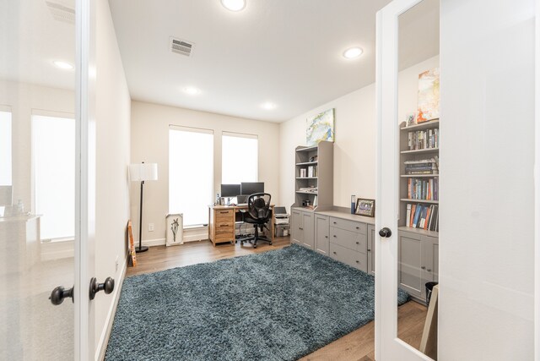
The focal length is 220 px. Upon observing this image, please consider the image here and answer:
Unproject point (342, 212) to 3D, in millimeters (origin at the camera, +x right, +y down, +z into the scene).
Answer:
(1259, 560, 3768)

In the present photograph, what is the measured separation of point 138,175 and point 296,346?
331cm

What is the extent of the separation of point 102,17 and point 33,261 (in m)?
1.82

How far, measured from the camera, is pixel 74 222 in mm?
674

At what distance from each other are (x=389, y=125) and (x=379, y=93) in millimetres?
242

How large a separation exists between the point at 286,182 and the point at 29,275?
4.83 metres

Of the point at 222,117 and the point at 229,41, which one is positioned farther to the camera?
the point at 222,117

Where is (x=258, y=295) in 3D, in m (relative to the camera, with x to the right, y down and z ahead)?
(-0.12, 1.21, 2.28)

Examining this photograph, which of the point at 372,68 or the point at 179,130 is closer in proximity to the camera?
the point at 372,68

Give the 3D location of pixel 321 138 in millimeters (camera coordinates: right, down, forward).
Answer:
(1013, -838, 4285)

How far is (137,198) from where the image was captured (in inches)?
160

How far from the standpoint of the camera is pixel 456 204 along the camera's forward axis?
1110 millimetres

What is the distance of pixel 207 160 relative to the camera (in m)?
4.71

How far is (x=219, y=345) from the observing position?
5.22 feet

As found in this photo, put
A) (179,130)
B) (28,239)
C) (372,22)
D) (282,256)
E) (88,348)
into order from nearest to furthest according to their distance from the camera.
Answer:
1. (28,239)
2. (88,348)
3. (372,22)
4. (282,256)
5. (179,130)

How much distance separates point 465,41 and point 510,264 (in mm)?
1071

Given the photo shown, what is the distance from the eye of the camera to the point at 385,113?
1406 millimetres

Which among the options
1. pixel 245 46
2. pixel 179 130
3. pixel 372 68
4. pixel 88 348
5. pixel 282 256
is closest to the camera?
pixel 88 348

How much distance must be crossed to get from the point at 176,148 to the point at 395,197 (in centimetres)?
416

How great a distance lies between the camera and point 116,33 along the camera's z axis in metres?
2.17

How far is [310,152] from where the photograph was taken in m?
4.54

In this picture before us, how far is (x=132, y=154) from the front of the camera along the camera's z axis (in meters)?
4.03

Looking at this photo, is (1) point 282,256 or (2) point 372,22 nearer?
(2) point 372,22
